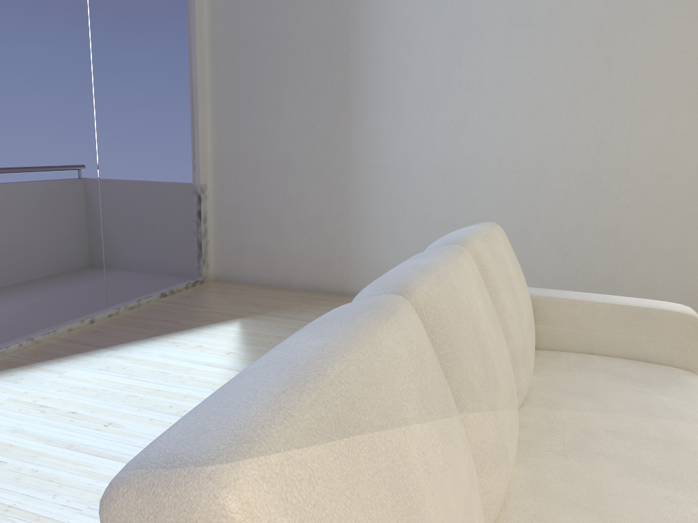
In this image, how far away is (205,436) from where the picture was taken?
566mm

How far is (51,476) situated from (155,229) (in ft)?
7.91

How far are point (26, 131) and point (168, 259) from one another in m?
1.43

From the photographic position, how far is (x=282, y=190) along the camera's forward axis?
452 cm

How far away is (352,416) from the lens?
2.23 ft

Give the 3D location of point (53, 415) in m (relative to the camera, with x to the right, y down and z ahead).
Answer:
(-1.19, 0.62, 2.44)

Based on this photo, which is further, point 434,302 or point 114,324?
point 114,324

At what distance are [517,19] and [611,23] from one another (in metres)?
0.54

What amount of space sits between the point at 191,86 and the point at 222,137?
0.43 meters

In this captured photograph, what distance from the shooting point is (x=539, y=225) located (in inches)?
154

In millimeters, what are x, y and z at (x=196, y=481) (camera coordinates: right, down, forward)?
(-129, 186, 510)

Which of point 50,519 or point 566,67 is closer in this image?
point 50,519

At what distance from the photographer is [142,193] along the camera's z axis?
4.05 m

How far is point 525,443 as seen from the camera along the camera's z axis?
4.94 feet

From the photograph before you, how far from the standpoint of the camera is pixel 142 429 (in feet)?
7.69

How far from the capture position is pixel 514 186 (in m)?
3.92

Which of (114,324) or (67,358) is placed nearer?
(67,358)

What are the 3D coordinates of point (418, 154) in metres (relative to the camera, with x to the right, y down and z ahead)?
(0.47, -0.73, 4.11)

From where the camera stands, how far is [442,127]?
402cm

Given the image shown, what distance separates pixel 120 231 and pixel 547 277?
2.78 m

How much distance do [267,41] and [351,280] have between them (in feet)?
5.99

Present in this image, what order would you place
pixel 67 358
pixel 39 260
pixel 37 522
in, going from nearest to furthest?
pixel 37 522
pixel 67 358
pixel 39 260

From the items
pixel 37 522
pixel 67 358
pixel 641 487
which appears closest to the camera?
pixel 641 487
